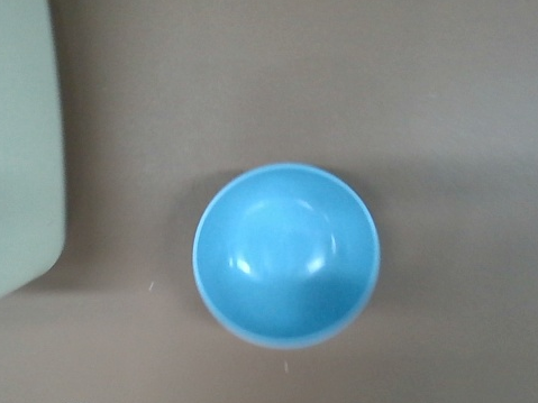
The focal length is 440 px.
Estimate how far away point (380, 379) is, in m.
0.39
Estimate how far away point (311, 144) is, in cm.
34.8
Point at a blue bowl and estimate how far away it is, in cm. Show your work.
Position in the image: (286, 246)
Opposite edges: (193, 255), (379, 255)
Span in pixels = 379 - 193 = 186 px
Actual span: about 13.7 cm
Depth = focal length * actual span / span in pixels = 440 * 13.7 / 186 = 32.4 cm
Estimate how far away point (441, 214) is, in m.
0.36
